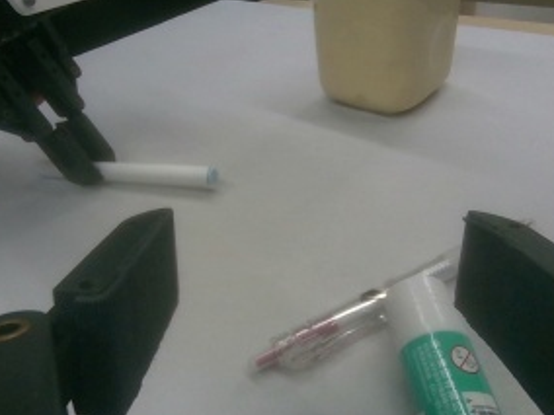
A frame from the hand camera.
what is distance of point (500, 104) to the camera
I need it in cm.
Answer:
Approximately 30.7 centimetres
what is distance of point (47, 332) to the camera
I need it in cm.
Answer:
Approximately 6.2 centimetres
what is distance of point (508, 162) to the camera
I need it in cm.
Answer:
Approximately 25.2 centimetres
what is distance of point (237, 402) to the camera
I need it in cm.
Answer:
Approximately 16.1 centimetres
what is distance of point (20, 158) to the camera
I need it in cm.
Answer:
Approximately 33.5 centimetres
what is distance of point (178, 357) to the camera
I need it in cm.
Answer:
Approximately 17.9 centimetres
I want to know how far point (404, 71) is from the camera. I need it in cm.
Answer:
Approximately 28.3 centimetres
